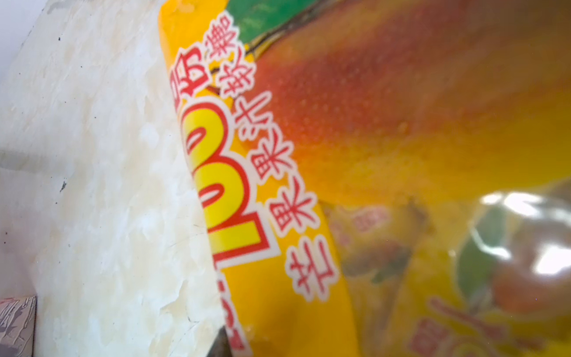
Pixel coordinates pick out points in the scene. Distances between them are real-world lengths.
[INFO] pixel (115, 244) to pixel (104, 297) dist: 3.5 centimeters.
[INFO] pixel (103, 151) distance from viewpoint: 23.3 centimeters.
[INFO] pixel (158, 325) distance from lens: 16.6 centimeters.
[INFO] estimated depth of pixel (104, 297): 20.1 centimeters.
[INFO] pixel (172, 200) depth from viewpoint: 17.5 centimeters.
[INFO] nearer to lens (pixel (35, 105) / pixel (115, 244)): Pixel (115, 244).
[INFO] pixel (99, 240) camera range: 21.6 centimeters.
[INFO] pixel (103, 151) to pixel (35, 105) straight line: 21.4 centimeters.
